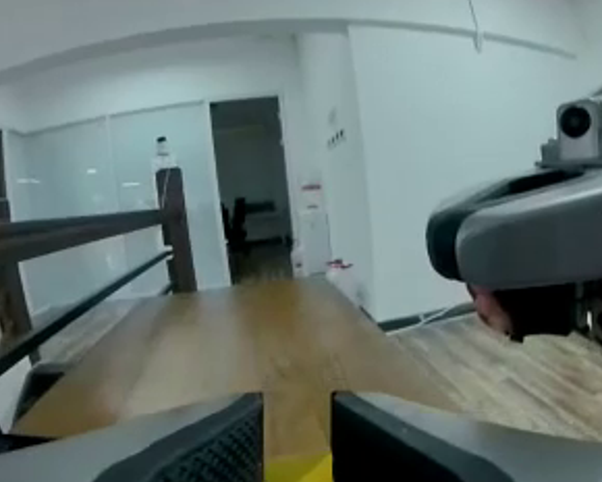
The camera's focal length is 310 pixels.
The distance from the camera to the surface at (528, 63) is 232.9 cm.
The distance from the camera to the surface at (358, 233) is 255.4 cm.
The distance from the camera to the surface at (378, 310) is 239.9 cm.
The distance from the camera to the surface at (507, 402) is 137.3 cm.
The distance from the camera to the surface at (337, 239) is 316.5 cm.
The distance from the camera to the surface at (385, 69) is 213.7 cm.
